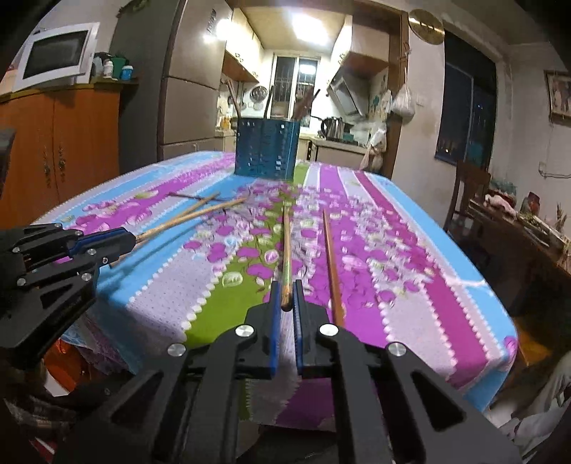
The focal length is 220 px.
(1) Which is closer to the camera if you compare point [217, 74] and the loose chopstick at [331, 263]?
Solution: the loose chopstick at [331, 263]
(2) For the log: distance between the flowered tablecloth at [410, 271] and the basket at [266, 148]?
Solution: about 0.383 meters
(3) If you measured straight from point [291, 181] to the loose chopstick at [331, 263] with a ruler, what would you get?
Solution: about 0.331 meters
(4) In this picture, how far from the camera is the flowered tablecloth at [410, 271]?
Solution: about 0.223 meters
(5) I wonder if the basket at [266, 148] is further away from the camera than point [220, 293].
Solution: yes
(6) Tell me how far into the scene point [395, 333] sits, measured from the camera.
Solution: about 0.144 meters
